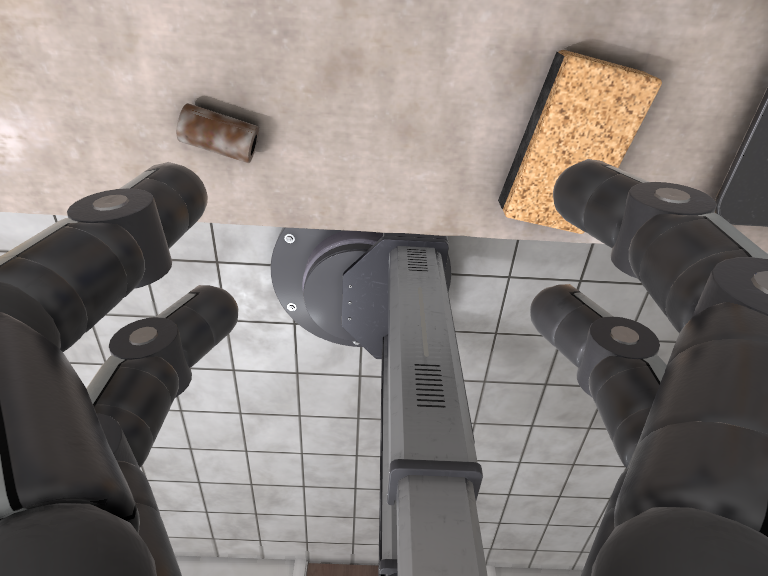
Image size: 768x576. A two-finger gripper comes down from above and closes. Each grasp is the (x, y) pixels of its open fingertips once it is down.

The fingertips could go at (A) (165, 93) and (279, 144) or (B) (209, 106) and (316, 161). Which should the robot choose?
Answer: A

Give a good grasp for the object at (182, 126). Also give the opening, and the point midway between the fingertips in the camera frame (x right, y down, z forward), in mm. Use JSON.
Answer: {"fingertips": [[217, 160], [227, 95]], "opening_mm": 47, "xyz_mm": [-112, -110, 343]}

